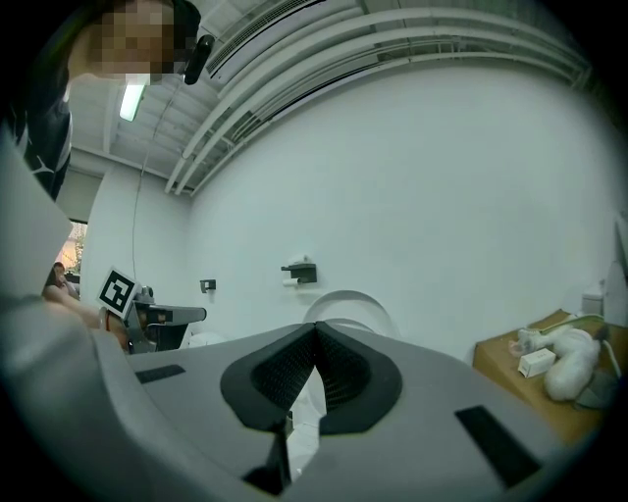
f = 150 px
Question: please estimate depth for the surface at (340,137)
Report lengths in centimeters. Answer in JSON.
Answer: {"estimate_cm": 81.9}

Question: Determine whether the surface at (204,164) is positioned farther from the camera than the surface at (382,168). Answer in JSON.
Answer: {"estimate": true}

Question: I need to know which of the surface at (206,280) and the surface at (379,209) is farther from the camera. Answer in JSON.
Answer: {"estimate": "surface at (206,280)"}

Question: What's the distance from my viewpoint to the surface at (231,316), in centimeters? Answer in JSON.
Answer: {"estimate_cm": 110.7}

Question: Estimate the true distance between the surface at (206,280) and the surface at (379,209). Report lengths in centimeters. Answer in JSON.
Answer: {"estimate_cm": 157.5}

